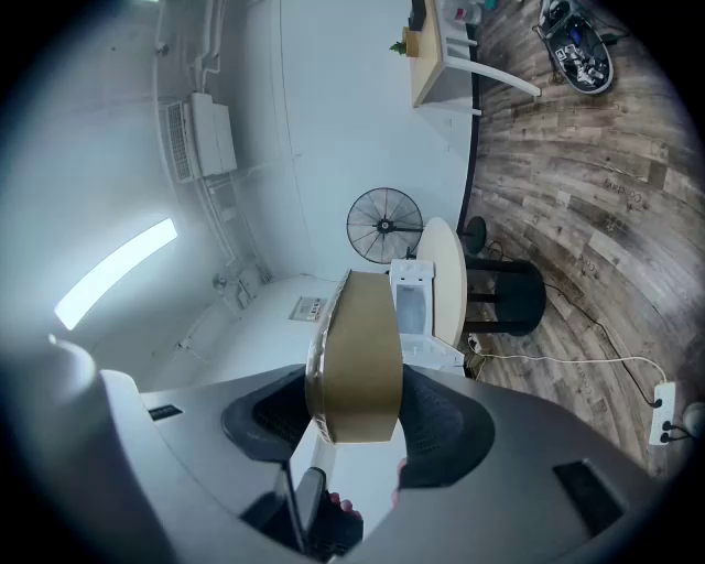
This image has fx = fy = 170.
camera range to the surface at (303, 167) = 1.767 metres
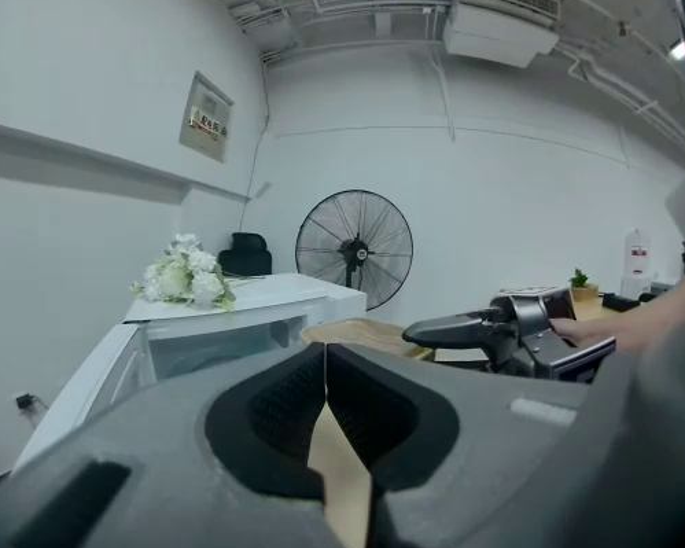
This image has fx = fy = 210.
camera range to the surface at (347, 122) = 1.575 metres
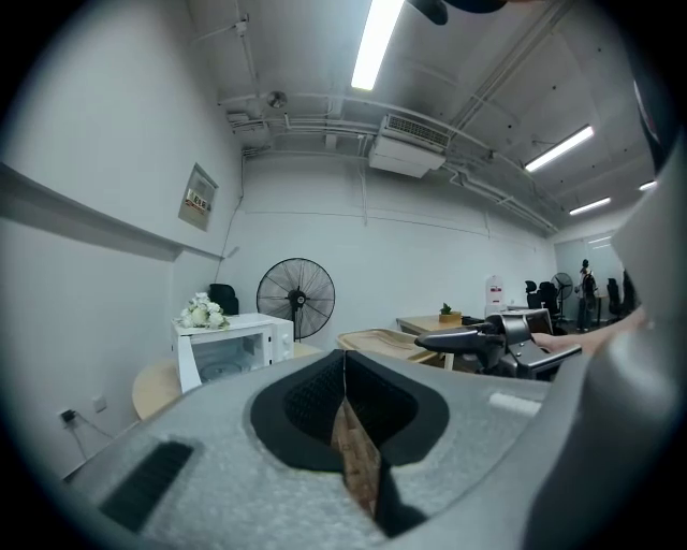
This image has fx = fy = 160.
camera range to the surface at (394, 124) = 1.431 metres
